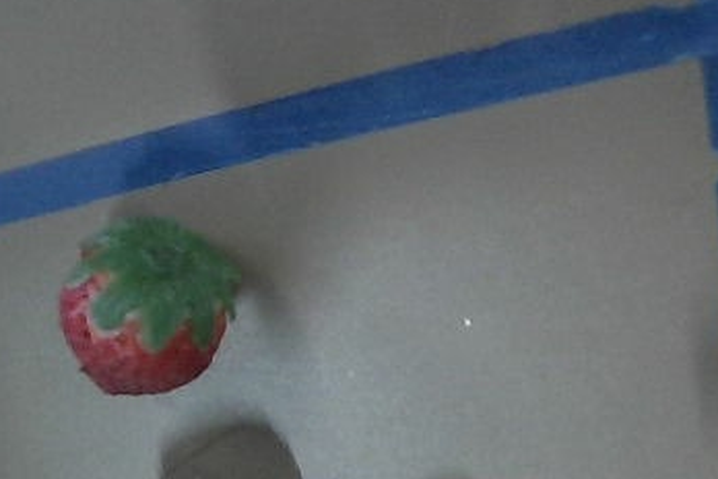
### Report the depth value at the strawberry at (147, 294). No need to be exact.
17 cm.

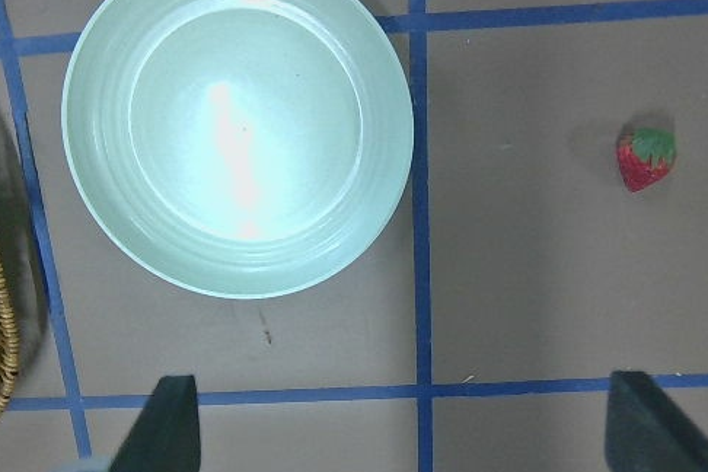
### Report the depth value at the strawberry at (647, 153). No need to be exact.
38 cm.

